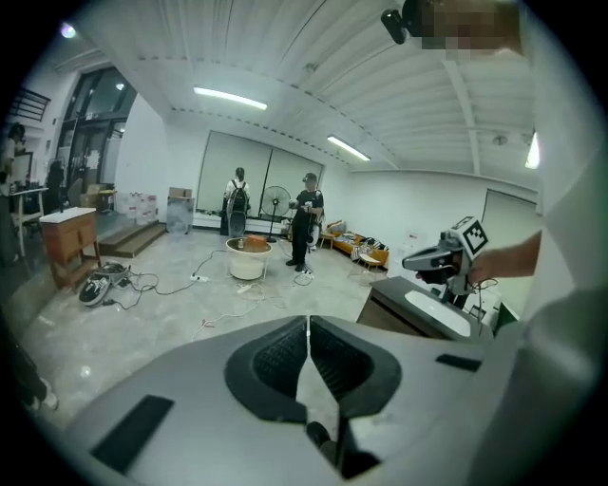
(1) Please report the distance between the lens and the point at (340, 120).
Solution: 215 centimeters
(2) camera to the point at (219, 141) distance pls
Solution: 290 centimeters
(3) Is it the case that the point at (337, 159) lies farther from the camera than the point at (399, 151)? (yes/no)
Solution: Yes
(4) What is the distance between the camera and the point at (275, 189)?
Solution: 336 centimeters
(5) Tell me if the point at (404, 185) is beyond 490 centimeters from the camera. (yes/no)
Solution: No
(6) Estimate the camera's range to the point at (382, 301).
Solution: 73 centimeters
